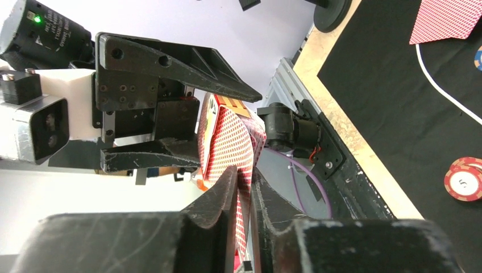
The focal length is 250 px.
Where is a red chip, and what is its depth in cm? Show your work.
Pixel: (462, 181)
Edge pixels: (462, 165), (462, 201)
Apparent size = 201 − 165 = 36 px
Physical size ≈ 4.1 cm
Depth = focal length × physical size ÷ apparent size = 250 × 4.1 ÷ 36 = 28.5 cm
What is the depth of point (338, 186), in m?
0.47
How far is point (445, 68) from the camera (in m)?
0.32
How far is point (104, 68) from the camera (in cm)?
17.5
